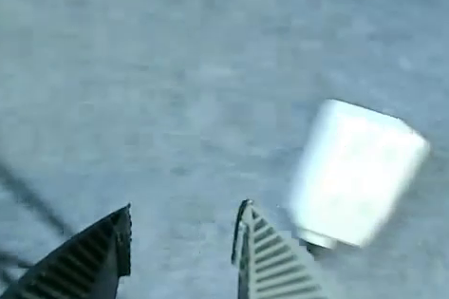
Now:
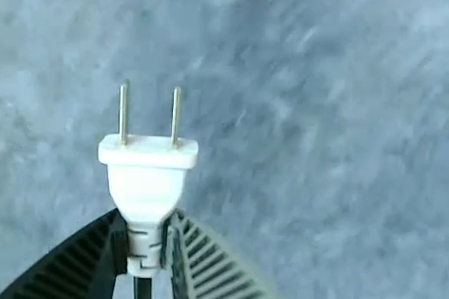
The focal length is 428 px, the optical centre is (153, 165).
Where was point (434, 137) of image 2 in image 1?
out of view
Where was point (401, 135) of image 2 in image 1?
out of view
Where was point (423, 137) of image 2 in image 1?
out of view
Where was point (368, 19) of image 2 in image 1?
out of view
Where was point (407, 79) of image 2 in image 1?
out of view
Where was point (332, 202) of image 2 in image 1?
out of view
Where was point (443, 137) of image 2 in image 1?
out of view
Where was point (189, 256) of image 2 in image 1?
on the gripper
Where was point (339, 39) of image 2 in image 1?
out of view
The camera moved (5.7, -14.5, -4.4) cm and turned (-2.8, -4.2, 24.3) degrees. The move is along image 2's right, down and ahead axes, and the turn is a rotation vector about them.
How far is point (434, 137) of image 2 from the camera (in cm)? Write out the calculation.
Same point in image 1: out of view, so can't triangulate
Depth by eye ~ 15.1 cm
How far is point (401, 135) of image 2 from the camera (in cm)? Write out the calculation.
Same point in image 1: out of view, so can't triangulate
Depth by eye ~ 15.1 cm
